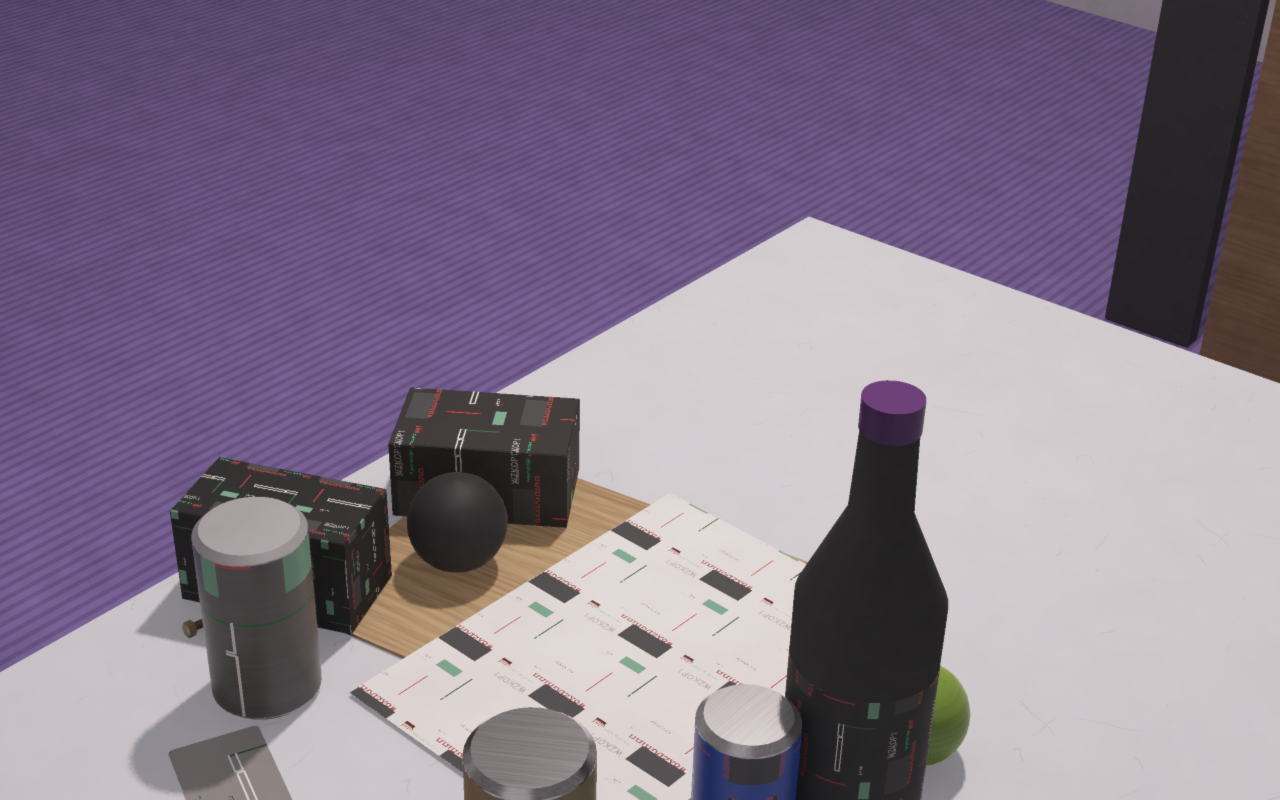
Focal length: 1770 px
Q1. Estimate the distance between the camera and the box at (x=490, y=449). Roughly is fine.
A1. 120 cm

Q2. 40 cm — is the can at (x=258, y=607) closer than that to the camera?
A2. no

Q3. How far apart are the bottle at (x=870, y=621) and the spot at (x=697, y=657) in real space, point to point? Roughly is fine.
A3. 29 cm

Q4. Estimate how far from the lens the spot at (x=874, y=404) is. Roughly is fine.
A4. 81 cm

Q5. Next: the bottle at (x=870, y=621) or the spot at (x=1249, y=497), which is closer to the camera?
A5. the bottle at (x=870, y=621)

